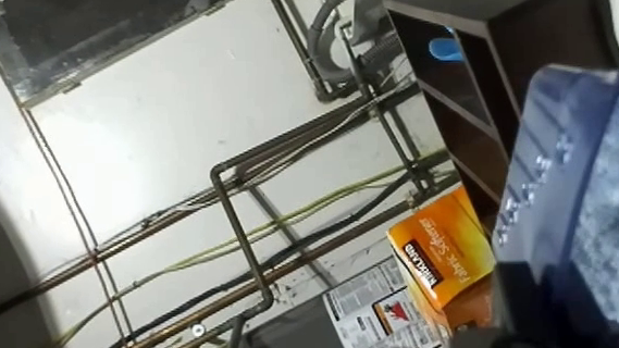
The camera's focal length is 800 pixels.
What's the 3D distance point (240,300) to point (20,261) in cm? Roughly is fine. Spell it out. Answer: Eighty-two centimetres
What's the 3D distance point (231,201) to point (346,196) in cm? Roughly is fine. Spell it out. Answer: Forty centimetres
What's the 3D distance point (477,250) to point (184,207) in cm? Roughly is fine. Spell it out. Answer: Two hundred eleven centimetres
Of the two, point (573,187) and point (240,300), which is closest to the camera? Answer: Point (573,187)
